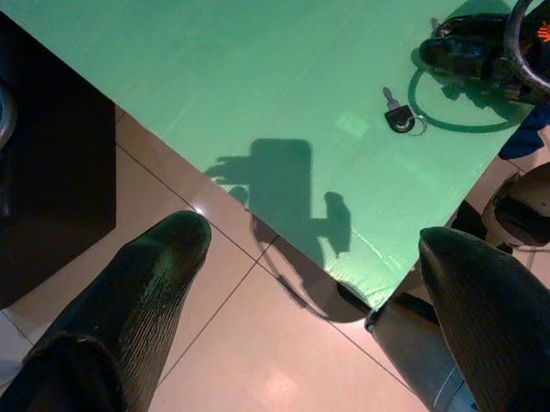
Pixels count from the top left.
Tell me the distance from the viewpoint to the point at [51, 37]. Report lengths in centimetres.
~31.0 cm
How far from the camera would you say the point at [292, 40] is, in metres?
~0.286 m
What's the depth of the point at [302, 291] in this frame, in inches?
~30.9 in
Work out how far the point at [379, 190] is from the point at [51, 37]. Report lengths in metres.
~0.324 m
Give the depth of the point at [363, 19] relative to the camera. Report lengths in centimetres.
~28.2 cm
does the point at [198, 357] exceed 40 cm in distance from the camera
Yep
